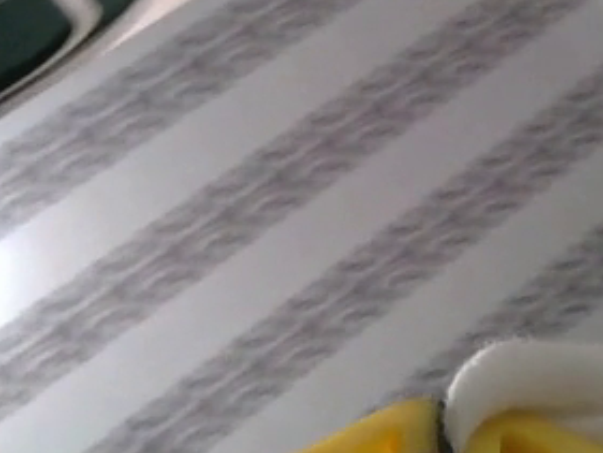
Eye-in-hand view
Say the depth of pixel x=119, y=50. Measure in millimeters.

825 millimetres

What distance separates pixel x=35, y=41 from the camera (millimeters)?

3846 millimetres

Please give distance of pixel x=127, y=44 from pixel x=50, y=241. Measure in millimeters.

195 millimetres

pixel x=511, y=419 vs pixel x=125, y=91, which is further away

Pixel x=125, y=91

